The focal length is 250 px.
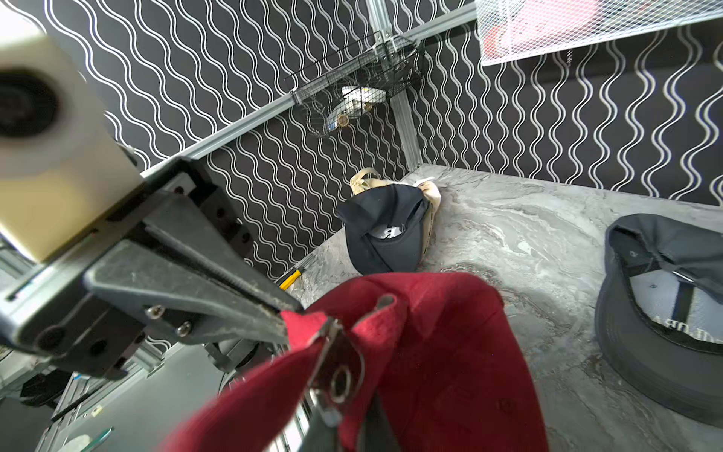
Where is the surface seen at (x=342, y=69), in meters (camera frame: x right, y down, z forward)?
(-0.024, -0.420, 0.752)

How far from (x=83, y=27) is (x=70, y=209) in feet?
2.087

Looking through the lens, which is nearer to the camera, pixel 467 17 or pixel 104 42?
pixel 104 42

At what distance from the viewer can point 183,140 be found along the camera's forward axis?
60.2 cm

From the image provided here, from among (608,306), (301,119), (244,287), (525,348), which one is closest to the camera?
(244,287)

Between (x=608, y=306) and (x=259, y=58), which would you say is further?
(x=259, y=58)

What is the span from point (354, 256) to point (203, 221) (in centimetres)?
50.6

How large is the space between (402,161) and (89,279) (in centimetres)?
99.3

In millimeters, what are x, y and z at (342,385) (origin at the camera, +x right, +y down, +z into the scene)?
(-2, 42, 70)

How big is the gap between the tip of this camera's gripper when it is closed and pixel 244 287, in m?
0.051

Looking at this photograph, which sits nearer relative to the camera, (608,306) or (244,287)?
(244,287)

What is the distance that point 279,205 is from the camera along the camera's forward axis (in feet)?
2.541

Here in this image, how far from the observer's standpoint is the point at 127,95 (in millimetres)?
530

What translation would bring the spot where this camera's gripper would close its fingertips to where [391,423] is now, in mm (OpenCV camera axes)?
(16, 26, 7)

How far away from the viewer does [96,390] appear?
2.220ft

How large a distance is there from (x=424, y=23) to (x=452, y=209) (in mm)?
473

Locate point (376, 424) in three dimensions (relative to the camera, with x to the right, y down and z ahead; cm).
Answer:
(0.6, 4.6, 6.2)

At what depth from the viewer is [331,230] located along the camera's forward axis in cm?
90.4

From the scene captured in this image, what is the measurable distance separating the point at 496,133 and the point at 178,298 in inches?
31.39

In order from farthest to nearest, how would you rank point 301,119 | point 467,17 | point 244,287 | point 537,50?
point 301,119
point 467,17
point 537,50
point 244,287

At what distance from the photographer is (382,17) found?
76.3 cm

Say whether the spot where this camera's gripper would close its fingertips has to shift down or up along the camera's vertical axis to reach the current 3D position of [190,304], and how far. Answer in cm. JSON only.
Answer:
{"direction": "up", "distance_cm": 2.1}

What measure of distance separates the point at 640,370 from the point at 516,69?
566 mm

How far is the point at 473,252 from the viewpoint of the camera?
554 mm

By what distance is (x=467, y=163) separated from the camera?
0.822 m

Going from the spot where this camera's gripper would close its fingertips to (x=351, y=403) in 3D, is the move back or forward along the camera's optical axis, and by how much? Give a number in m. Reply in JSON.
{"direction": "back", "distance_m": 0.027}

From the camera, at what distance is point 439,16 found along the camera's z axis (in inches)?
25.04
